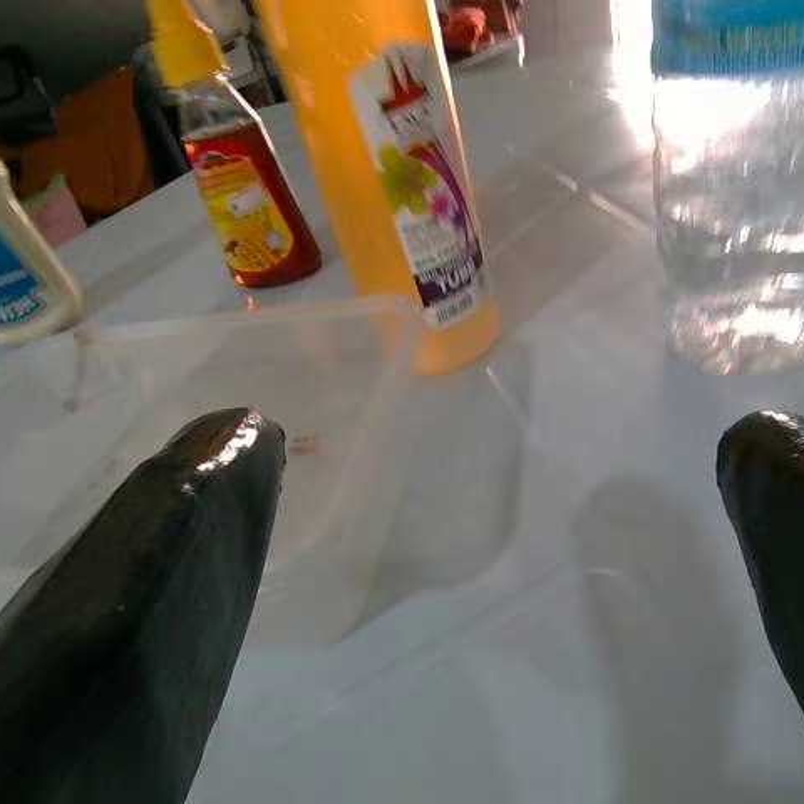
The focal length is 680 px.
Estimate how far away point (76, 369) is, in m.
0.328
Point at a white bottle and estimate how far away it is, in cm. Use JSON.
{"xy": [771, 91], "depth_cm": 17.2}
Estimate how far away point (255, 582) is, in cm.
8.9
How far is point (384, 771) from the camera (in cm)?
14.2
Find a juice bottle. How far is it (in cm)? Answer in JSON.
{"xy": [360, 62], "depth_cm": 20.8}
